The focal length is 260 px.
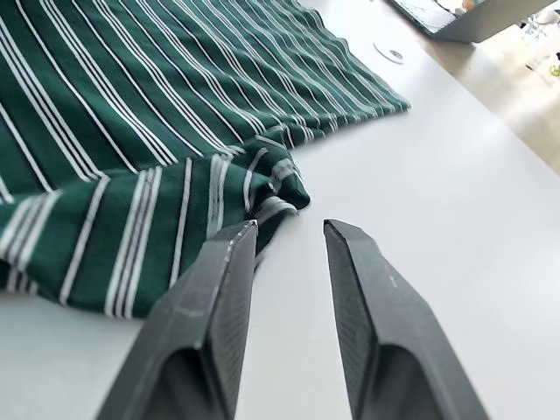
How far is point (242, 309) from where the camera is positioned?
0.075m

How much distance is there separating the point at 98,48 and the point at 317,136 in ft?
0.566

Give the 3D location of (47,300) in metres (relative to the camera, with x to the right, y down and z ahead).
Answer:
(-0.100, 0.034, 0.112)

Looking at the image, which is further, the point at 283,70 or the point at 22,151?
the point at 283,70

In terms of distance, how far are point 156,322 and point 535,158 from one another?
0.520 m

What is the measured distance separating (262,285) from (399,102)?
0.284m

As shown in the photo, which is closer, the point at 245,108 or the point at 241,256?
the point at 241,256

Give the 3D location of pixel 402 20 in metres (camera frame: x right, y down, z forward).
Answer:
(0.226, -0.382, 0.504)

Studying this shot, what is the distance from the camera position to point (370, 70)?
13.31 inches

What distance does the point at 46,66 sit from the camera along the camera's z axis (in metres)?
0.158

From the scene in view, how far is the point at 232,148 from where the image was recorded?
0.181 m

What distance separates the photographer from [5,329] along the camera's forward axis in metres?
0.104

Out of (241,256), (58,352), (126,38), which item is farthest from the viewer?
(126,38)

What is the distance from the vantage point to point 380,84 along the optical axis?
328mm

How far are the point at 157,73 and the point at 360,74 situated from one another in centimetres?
24.1

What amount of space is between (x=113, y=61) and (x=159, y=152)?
0.090 meters

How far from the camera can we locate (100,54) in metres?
0.184

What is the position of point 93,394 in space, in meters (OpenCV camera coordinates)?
(-0.075, 0.069, 0.105)

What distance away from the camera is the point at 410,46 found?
44.9 cm

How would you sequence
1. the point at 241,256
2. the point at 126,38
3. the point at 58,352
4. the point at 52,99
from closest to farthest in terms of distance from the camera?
the point at 241,256, the point at 58,352, the point at 52,99, the point at 126,38

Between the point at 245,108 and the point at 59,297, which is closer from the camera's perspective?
the point at 59,297

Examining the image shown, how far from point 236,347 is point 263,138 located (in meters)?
0.156

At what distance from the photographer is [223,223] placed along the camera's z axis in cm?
14.3
